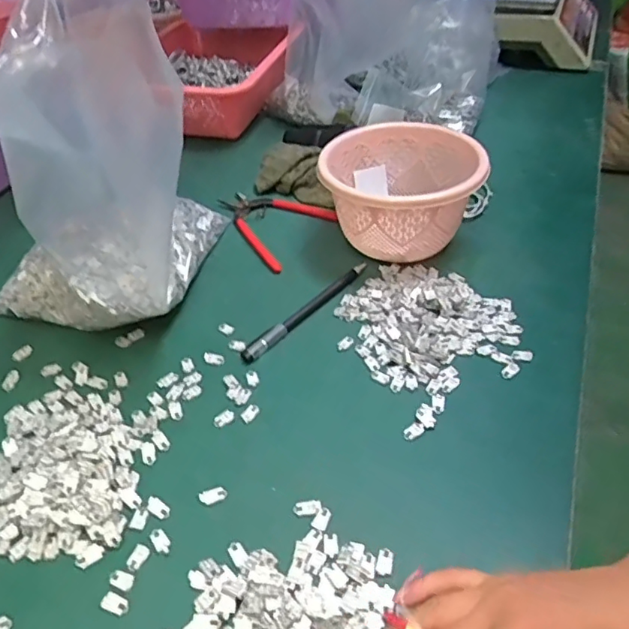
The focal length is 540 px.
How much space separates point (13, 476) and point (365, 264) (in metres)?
0.33

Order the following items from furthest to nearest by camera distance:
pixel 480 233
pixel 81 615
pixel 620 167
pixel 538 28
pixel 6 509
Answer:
pixel 620 167
pixel 538 28
pixel 480 233
pixel 6 509
pixel 81 615

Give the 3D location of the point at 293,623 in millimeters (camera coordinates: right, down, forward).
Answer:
(-11, 161, 280)

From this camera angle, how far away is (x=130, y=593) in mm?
304

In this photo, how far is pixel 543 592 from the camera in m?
0.24

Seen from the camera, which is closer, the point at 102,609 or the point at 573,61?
the point at 102,609

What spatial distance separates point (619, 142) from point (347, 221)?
2035mm

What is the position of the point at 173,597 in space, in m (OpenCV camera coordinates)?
(-0.079, 0.158, 0.300)

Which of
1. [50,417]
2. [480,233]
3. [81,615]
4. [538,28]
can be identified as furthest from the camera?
[538,28]

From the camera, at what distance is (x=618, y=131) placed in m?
2.06

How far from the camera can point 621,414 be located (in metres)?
1.24

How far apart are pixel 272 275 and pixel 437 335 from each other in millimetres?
171

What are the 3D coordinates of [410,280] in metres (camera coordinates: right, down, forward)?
(0.088, -0.031, 0.488)

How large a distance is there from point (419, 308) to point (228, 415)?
0.598 ft

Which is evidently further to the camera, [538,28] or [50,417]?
[538,28]

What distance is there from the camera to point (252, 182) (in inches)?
25.17

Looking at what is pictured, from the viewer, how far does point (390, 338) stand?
434 millimetres

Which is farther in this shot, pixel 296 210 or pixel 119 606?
pixel 296 210

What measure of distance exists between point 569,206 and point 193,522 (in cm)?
47.6

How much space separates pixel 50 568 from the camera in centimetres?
31.8

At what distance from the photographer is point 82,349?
1.478 feet

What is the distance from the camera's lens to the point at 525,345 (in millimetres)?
426

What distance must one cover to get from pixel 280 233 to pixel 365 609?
37.0 centimetres
